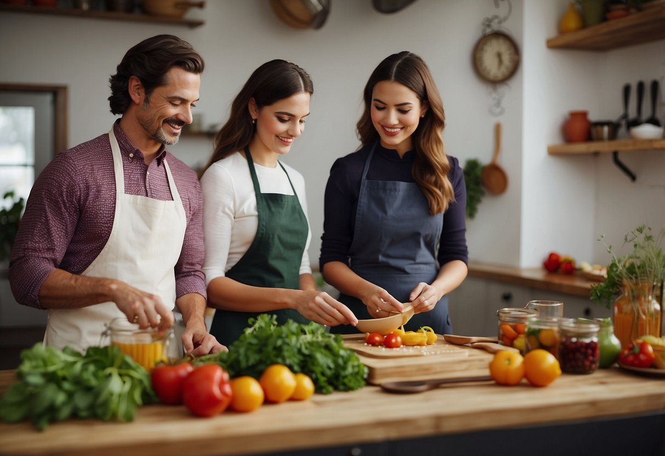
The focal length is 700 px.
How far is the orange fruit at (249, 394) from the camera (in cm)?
132.2
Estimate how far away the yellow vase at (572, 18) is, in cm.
411.3
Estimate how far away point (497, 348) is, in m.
1.87
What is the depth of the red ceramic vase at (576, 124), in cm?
414.1
